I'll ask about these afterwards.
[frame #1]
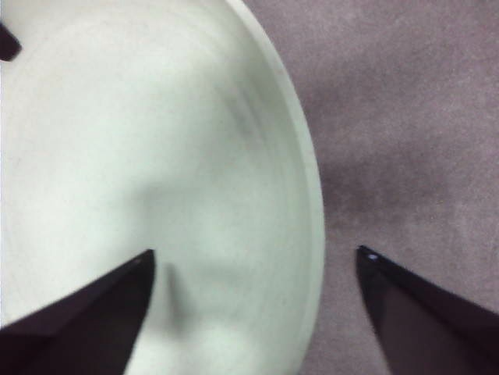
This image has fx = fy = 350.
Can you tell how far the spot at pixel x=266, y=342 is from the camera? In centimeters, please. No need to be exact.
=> 12
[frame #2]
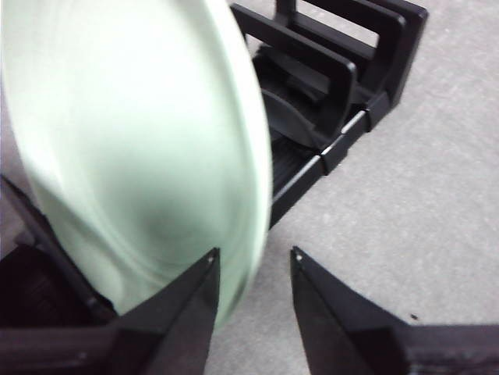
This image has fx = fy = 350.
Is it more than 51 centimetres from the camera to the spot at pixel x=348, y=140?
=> no
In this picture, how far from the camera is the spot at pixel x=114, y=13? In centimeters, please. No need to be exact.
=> 16
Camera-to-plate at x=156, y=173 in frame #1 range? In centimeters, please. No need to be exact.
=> 14
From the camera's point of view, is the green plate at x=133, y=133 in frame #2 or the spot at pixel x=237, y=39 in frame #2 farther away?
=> green plate at x=133, y=133 in frame #2
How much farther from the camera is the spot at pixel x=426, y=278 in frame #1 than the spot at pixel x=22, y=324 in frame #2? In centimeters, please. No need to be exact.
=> 7
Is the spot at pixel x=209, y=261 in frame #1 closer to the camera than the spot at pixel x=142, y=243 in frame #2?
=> yes
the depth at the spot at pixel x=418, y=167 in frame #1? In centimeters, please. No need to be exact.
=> 26
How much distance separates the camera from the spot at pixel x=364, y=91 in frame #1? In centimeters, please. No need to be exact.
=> 28
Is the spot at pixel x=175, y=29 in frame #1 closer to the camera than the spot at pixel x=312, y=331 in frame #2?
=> no
